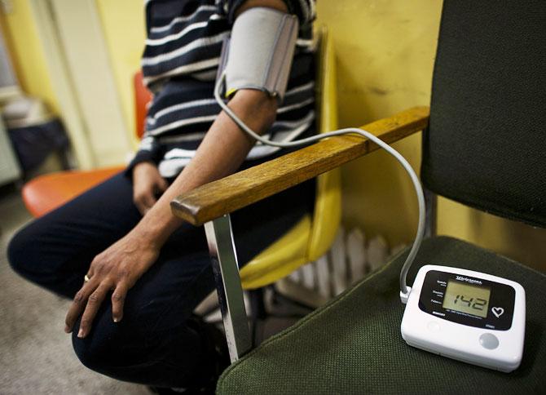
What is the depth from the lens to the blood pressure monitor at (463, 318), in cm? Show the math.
Edges: (401, 299), (525, 330)
Physical size across the line of sight ~ 16.3 cm
Apparent size = sqrt((525 - 401)**2 + (330 - 299)**2) = 128 px
Focal length ~ 380 px
Depth = focal length * physical size / apparent size = 380 * 16.3 / 128 = 48.4 cm
